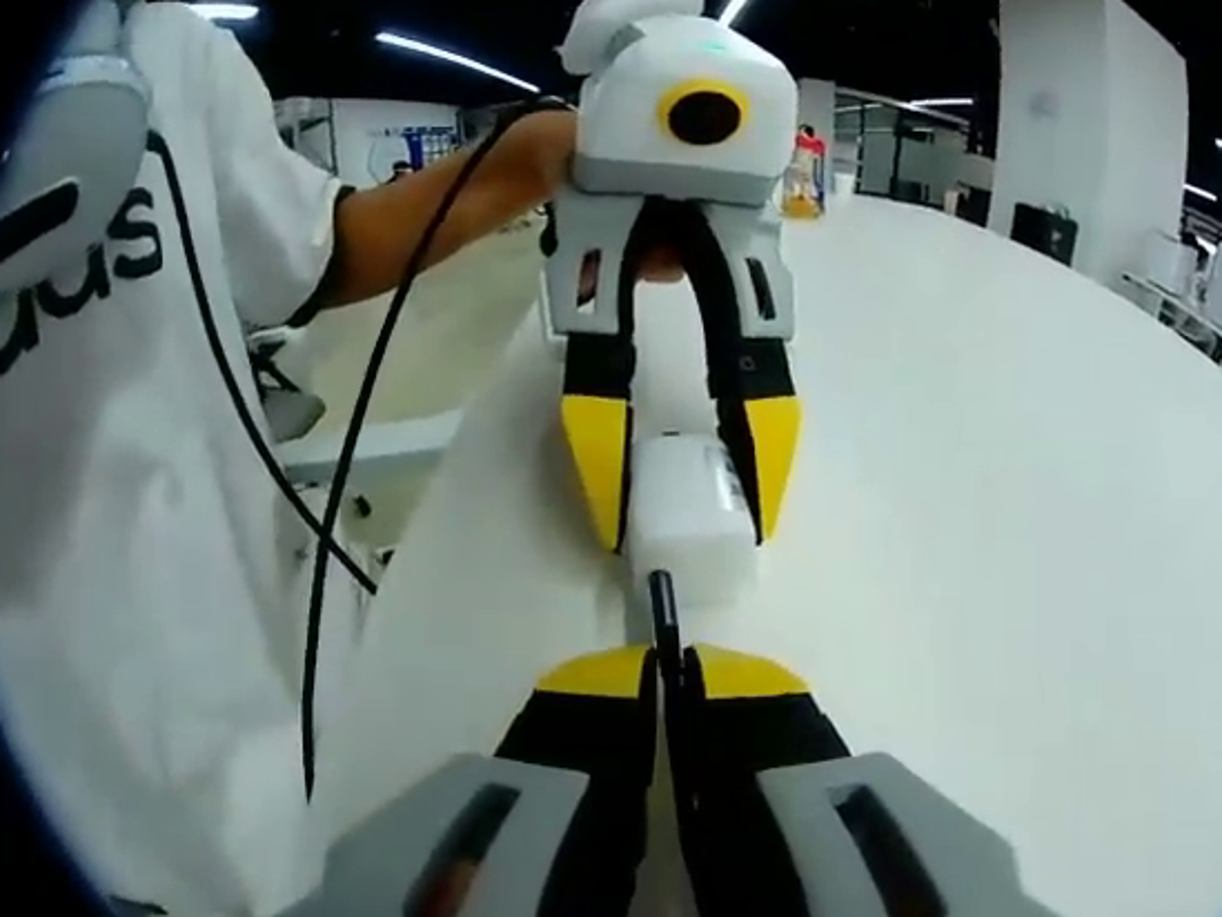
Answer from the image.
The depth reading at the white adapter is 134 millimetres.
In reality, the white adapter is 37 millimetres wide.
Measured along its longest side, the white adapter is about 58 millimetres.
